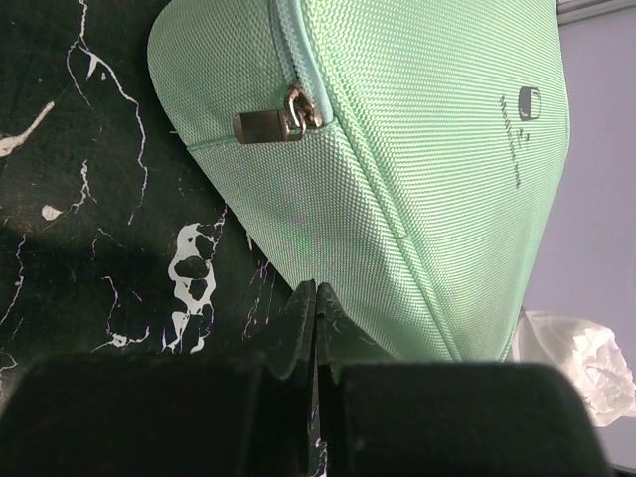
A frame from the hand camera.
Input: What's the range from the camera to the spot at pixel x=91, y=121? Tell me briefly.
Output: 146 mm.
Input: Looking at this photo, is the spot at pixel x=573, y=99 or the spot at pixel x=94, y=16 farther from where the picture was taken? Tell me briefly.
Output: The farther one is the spot at pixel x=573, y=99.
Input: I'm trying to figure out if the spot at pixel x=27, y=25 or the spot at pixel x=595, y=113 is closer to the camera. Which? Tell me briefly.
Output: The spot at pixel x=27, y=25, I think.
